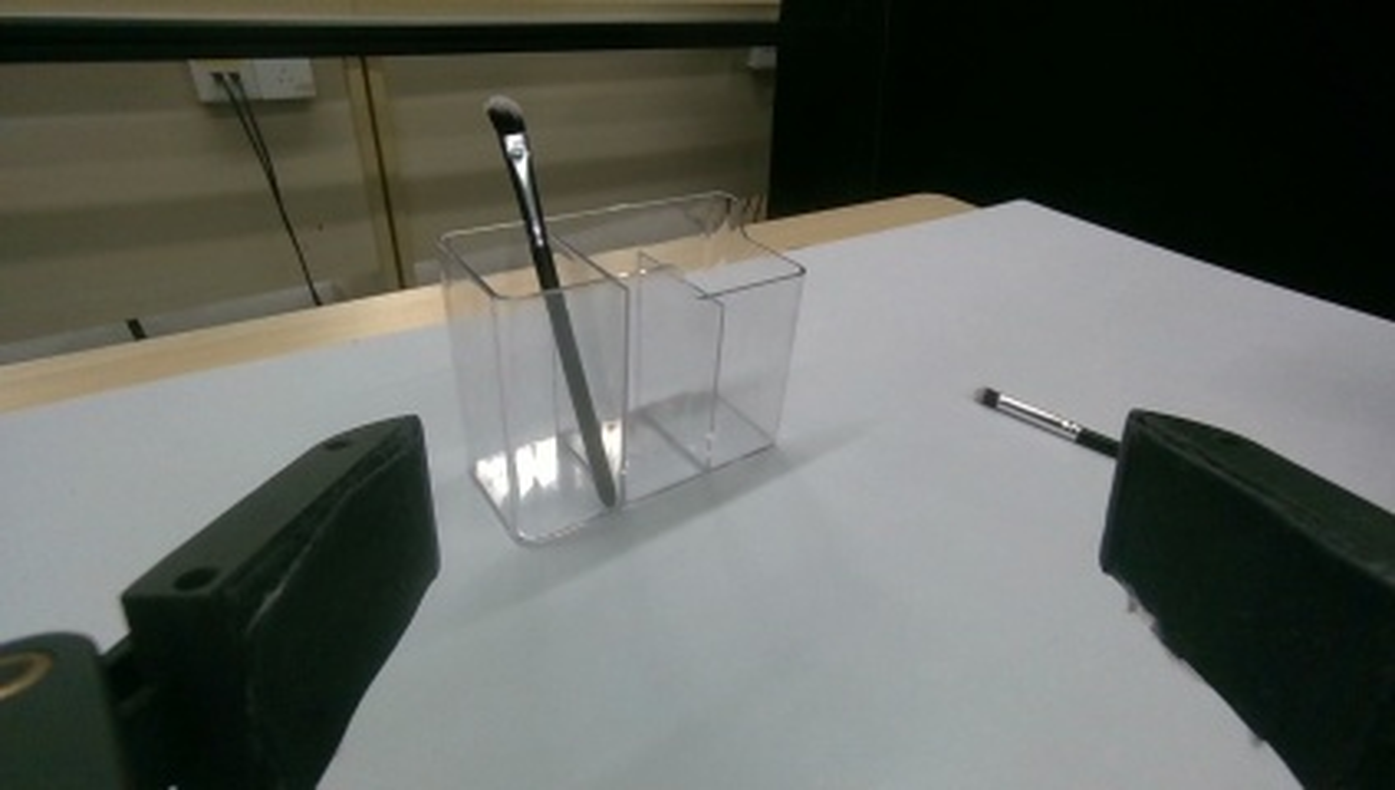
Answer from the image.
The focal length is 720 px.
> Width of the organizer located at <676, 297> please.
130 mm
